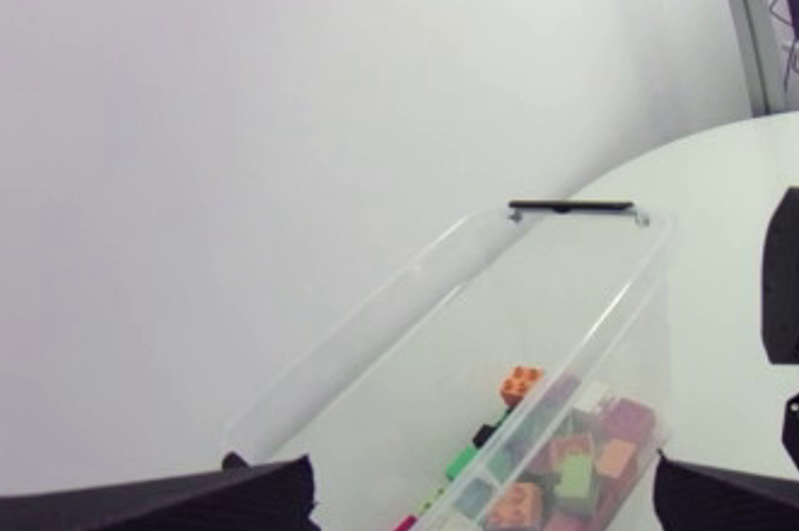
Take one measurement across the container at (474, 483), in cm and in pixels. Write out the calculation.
Actual size ≈ 22.9 cm
Edges: (392, 280), (610, 519)
Size in pixels = √((610 - 392)² + (519 - 280)²) = 323 px
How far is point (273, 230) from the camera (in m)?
0.559
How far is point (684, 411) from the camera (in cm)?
42.7
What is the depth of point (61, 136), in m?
0.375
